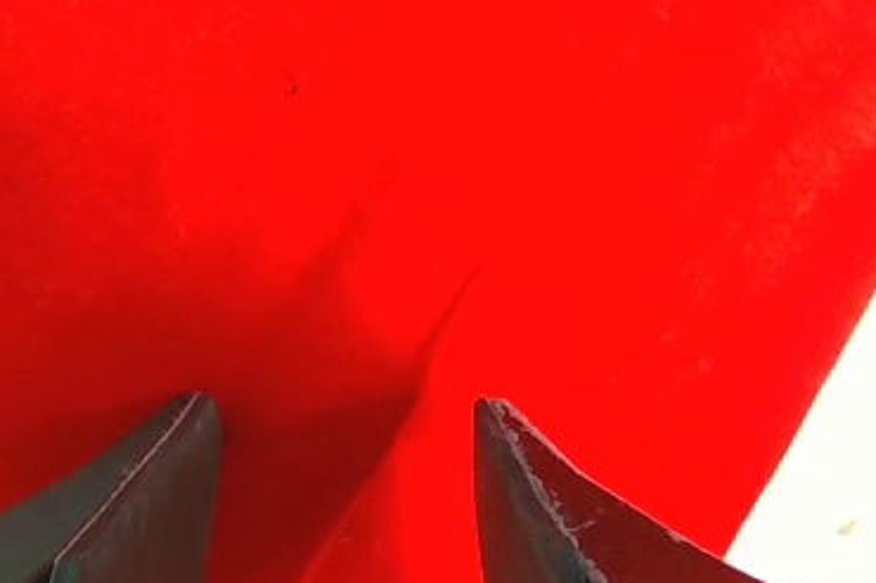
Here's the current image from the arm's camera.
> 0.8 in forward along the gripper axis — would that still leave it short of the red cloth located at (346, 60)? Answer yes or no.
yes
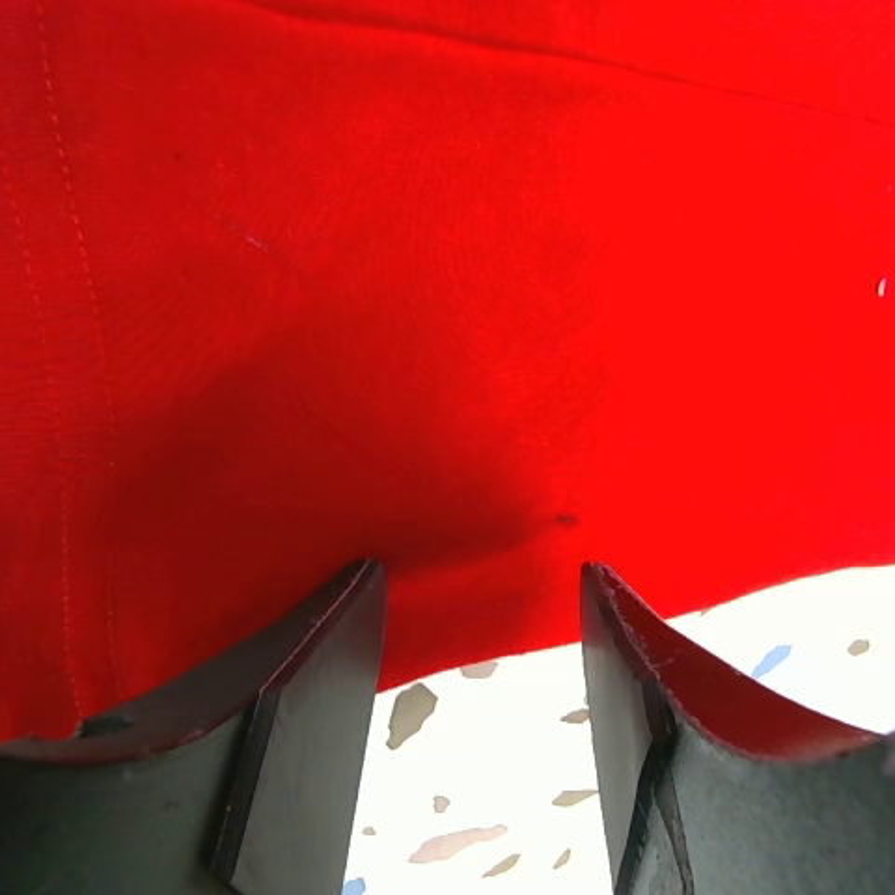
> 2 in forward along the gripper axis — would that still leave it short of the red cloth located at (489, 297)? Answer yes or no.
no
